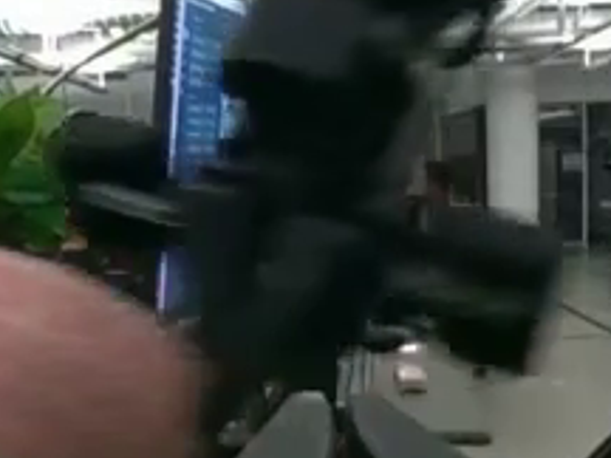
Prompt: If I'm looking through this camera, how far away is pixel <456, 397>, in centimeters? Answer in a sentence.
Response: Seen from the camera, pixel <456, 397> lies at a depth of 142.3 centimeters.

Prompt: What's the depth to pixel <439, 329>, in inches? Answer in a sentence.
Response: From where the picture was taken, pixel <439, 329> is about 12.5 inches away.

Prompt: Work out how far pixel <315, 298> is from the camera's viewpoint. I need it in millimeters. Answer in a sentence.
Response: Pixel <315, 298> sits 277 millimeters from the camera.

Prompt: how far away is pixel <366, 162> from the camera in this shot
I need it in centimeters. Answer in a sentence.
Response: Pixel <366, 162> appears at a camera distance of 30.0 centimeters.

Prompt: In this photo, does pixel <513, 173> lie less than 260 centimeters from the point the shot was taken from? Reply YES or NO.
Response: NO.

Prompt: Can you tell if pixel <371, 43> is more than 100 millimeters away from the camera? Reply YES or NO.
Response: YES.

